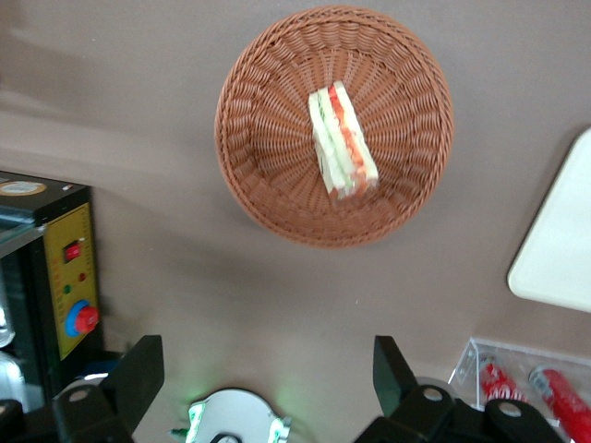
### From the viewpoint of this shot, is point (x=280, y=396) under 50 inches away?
Yes

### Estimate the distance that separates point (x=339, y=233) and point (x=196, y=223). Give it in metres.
Around 0.223 metres.

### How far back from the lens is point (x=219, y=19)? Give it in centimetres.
It's about 44.8 centimetres away.

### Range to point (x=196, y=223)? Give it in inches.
About 21.8 inches.

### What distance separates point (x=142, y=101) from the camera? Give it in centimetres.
Roughly 49.1 centimetres.

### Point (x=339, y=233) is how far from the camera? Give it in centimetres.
Maybe 50.0 centimetres.

